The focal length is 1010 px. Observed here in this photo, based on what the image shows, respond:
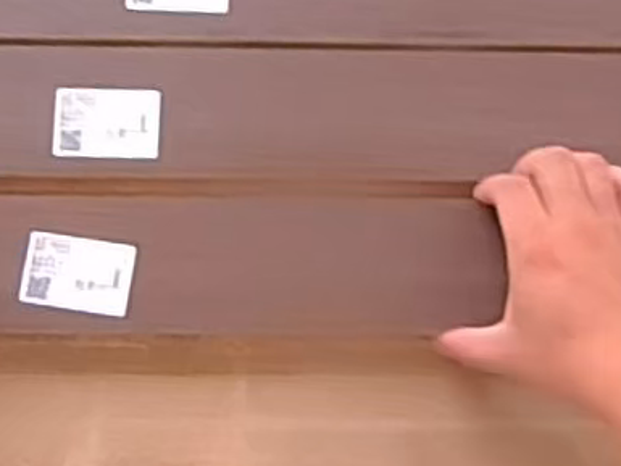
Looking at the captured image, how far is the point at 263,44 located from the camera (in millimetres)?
615

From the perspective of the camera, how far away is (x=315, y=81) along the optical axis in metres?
0.626

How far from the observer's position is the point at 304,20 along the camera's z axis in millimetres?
616

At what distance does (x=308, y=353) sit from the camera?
59.8 cm

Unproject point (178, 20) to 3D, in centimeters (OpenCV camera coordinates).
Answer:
(-8.0, -12.9, 60.6)

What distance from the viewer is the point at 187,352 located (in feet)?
1.945

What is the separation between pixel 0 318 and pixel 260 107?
0.198 metres

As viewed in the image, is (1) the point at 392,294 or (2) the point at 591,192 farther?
(1) the point at 392,294

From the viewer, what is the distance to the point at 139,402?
58.8cm

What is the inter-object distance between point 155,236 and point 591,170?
0.825 feet

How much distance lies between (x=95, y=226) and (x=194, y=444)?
5.44 inches

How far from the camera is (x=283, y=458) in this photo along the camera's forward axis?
0.588 meters

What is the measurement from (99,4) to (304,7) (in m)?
0.124

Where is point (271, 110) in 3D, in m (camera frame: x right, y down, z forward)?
(-0.024, -0.076, 0.625)

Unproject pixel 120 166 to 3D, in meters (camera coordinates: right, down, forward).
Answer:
(-0.116, -0.041, 0.616)

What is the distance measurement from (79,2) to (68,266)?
0.160m

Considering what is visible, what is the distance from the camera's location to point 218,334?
1.961 feet

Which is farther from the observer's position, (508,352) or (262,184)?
(262,184)

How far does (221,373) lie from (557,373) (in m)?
0.193

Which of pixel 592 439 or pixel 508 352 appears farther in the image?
pixel 592 439

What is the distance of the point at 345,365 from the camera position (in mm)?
596
